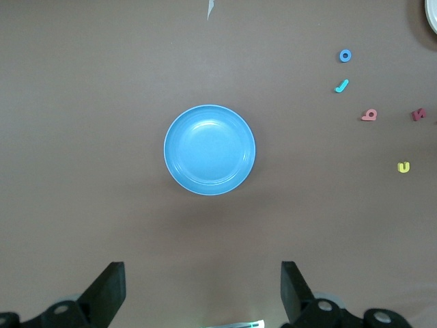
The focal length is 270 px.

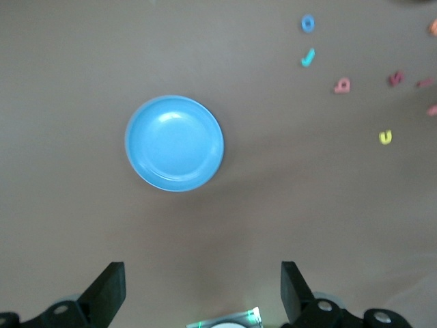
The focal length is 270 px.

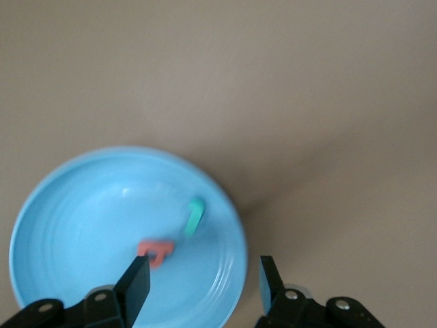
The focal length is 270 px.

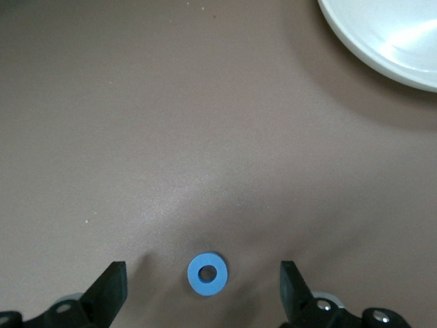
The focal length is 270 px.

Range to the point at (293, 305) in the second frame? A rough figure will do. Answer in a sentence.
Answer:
The range from the camera to the point at (293, 305) in the second frame is 0.12 metres.
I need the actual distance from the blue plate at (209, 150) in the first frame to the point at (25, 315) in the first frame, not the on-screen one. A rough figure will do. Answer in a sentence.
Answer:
Between the blue plate at (209, 150) in the first frame and the point at (25, 315) in the first frame, the distance is 0.63 metres.
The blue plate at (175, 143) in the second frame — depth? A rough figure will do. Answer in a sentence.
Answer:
From the lens, the blue plate at (175, 143) in the second frame is about 0.56 metres away.
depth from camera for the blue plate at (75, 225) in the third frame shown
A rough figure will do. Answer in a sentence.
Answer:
The distance from the camera to the blue plate at (75, 225) in the third frame shown comes out to 0.24 metres.
